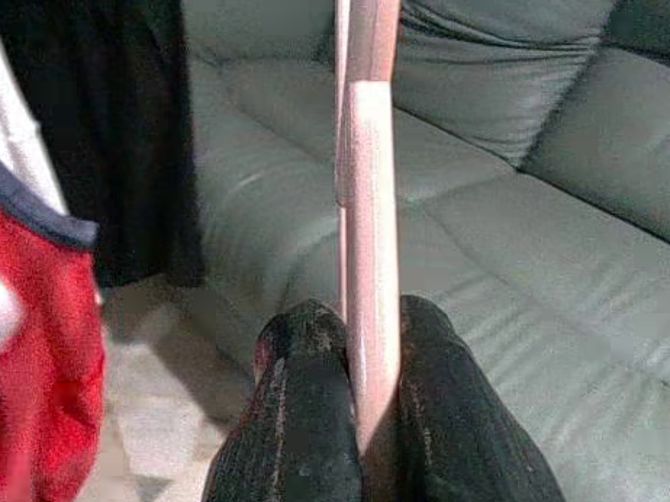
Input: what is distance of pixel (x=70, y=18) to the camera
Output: About 0.673 metres.
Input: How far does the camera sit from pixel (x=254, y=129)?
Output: About 0.911 metres.
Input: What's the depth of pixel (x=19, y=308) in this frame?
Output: About 0.360 metres.
